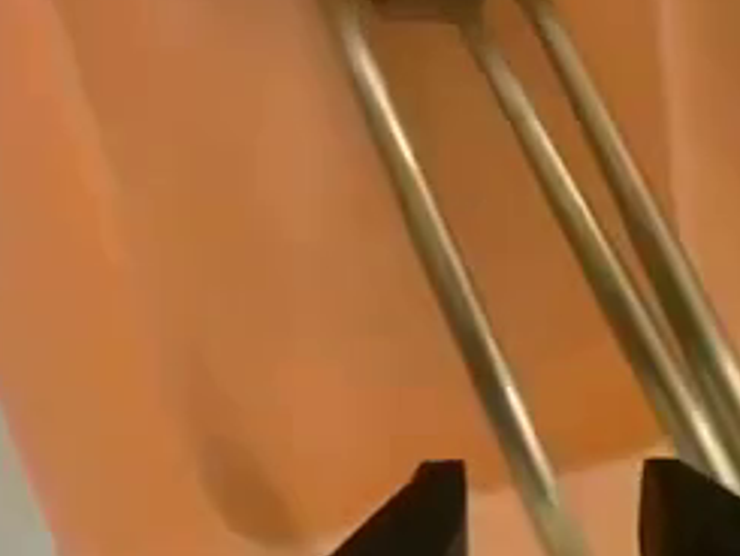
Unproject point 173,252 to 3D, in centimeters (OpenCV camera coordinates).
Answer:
(-3.6, -0.5, 19.1)

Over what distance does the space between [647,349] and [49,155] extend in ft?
0.367

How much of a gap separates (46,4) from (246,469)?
0.095 m

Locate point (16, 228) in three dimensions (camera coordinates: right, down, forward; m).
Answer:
(-0.063, -0.009, 0.186)

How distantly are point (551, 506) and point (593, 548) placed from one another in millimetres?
16

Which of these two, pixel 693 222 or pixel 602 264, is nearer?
pixel 602 264

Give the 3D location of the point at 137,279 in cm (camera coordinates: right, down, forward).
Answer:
(-4.3, 0.1, 19.1)

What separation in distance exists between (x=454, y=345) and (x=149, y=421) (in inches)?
2.46

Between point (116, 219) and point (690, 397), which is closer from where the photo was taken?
point (690, 397)

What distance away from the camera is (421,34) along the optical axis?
18.1 cm

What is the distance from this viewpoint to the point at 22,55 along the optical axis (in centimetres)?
17.8

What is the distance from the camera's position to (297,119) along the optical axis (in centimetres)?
18.6

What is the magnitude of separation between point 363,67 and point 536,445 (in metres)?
0.084

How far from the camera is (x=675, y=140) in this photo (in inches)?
7.58

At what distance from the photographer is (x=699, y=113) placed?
191 mm

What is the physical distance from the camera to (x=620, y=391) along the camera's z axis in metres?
0.204

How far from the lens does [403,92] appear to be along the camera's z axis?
7.26 inches

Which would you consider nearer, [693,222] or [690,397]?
[690,397]

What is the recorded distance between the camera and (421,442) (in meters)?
0.207

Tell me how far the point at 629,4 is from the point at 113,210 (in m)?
0.103

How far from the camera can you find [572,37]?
0.604ft
